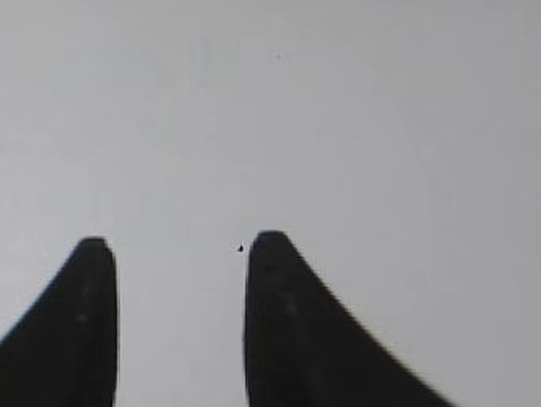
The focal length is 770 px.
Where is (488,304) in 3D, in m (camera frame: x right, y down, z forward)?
(0.095, 0.044, 0.362)

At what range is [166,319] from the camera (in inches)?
13.44

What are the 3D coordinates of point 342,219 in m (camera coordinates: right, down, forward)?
(0.034, 0.007, 0.376)

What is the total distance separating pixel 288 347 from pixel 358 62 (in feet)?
1.154

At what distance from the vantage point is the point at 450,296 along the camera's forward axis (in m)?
0.363

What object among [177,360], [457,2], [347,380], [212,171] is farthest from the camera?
[457,2]

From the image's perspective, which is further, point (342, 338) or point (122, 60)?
point (122, 60)

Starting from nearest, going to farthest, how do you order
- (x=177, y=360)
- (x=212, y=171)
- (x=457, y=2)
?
(x=177, y=360), (x=212, y=171), (x=457, y=2)

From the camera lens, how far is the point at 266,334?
10.4 cm

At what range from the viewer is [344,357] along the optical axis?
0.285 ft

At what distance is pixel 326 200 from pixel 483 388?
0.345 ft

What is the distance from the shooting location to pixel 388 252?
1.214ft

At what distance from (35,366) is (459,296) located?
0.303 metres

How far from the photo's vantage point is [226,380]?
1.087ft

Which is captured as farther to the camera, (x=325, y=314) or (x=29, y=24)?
(x=29, y=24)

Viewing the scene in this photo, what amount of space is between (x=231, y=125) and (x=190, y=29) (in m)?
0.070

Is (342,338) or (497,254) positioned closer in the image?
(342,338)

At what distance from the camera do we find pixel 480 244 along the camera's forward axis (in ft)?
1.239

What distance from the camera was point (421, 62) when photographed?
43.1 centimetres

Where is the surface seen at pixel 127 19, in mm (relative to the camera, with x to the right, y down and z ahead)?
(-80, -103, 426)

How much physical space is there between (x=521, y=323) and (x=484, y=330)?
17 mm

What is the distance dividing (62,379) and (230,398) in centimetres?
25.6

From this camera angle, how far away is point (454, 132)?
1.343 ft
